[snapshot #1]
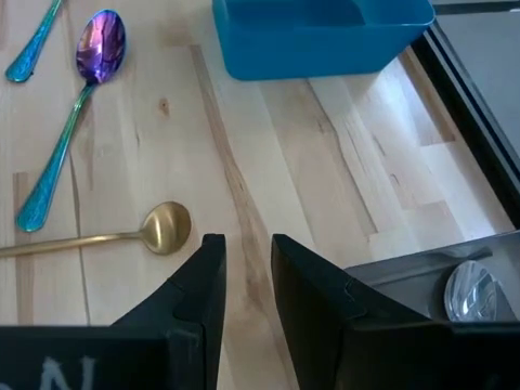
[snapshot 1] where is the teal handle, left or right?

left

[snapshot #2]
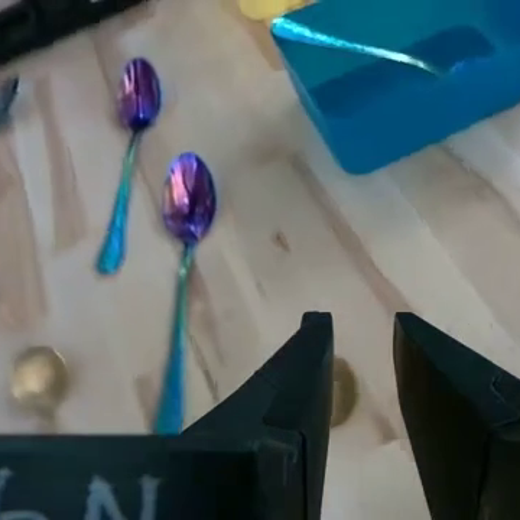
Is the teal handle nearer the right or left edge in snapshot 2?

left

